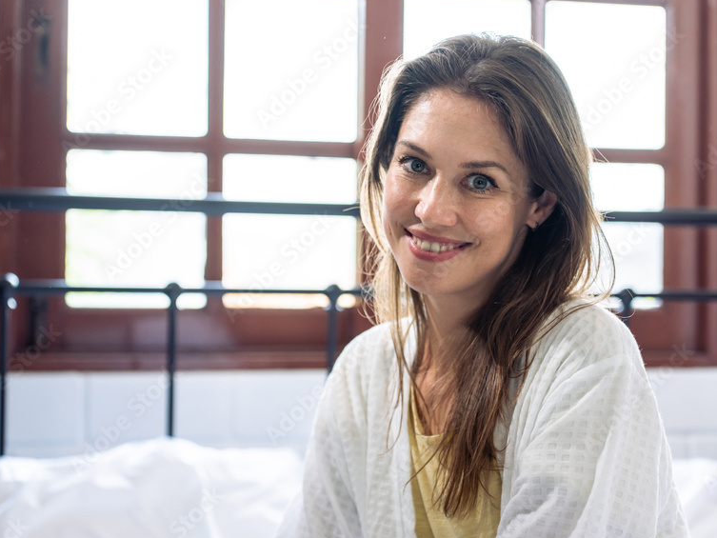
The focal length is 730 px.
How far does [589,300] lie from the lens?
862mm

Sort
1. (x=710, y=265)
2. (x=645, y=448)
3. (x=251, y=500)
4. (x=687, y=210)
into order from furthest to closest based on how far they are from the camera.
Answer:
(x=710, y=265), (x=687, y=210), (x=251, y=500), (x=645, y=448)

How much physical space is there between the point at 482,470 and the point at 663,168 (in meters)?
1.25

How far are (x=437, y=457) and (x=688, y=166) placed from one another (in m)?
1.25

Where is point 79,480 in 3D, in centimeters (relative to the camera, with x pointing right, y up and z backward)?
(-41, -31, -107)

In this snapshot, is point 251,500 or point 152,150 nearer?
point 251,500

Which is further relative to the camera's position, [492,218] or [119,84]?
[119,84]

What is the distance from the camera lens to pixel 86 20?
1592 mm

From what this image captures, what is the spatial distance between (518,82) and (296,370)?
38.5 inches

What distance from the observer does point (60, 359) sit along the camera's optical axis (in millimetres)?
1540

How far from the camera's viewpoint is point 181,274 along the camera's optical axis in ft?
5.43

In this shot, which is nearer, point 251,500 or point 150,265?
point 251,500

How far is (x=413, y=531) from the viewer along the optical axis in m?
0.85

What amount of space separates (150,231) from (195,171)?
0.55 ft

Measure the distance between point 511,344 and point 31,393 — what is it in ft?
3.52

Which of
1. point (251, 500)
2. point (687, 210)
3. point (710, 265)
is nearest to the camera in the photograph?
point (251, 500)

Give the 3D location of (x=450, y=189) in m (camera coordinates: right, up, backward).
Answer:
(0.10, 0.09, -0.81)

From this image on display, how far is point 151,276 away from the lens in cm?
165

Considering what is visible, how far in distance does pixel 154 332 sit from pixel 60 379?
0.22 meters

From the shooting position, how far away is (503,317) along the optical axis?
2.79 feet

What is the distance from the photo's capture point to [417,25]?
1702 mm

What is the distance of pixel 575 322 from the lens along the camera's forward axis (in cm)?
79

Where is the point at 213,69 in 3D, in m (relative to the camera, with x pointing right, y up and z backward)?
(-0.32, 0.44, -1.61)
